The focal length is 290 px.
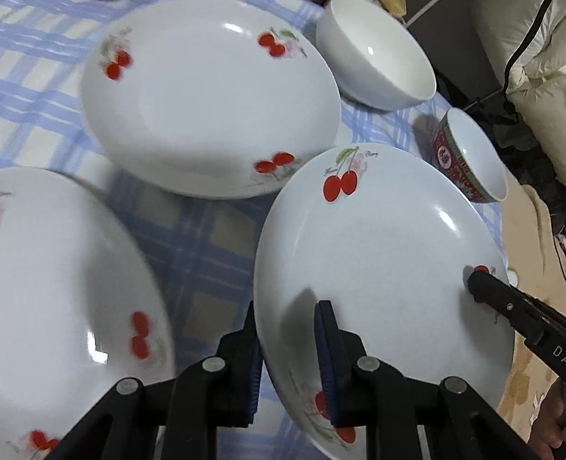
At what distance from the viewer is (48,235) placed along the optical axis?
0.119 meters

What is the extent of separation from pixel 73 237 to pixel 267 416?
0.162m

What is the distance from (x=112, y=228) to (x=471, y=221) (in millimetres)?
219

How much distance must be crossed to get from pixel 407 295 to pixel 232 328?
106 mm

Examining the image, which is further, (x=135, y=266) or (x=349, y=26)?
(x=349, y=26)

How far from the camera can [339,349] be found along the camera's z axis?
8.2 centimetres

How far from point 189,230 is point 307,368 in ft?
0.338

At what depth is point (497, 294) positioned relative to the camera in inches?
5.85

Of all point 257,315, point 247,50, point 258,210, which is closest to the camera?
point 257,315

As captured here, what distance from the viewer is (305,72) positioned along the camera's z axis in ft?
0.702

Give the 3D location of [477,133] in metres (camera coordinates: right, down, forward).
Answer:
(0.236, -0.120, 0.275)

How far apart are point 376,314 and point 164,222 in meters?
0.131

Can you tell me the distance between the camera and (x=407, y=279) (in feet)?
0.510

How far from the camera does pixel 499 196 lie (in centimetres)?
24.6

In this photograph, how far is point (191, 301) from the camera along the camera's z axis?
0.515 ft

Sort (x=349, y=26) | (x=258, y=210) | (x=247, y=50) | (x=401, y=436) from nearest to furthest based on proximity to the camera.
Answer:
(x=401, y=436), (x=258, y=210), (x=247, y=50), (x=349, y=26)

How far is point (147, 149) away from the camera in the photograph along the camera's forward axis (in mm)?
162

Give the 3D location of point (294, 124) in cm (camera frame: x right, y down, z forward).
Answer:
(0.8, -8.0, 20.8)

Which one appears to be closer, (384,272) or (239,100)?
(384,272)

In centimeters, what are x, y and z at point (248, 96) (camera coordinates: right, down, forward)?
(-2.7, -10.2, 20.1)

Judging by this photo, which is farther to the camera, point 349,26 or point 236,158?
point 349,26

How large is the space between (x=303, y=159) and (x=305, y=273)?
0.088m

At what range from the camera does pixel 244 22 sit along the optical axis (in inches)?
7.94
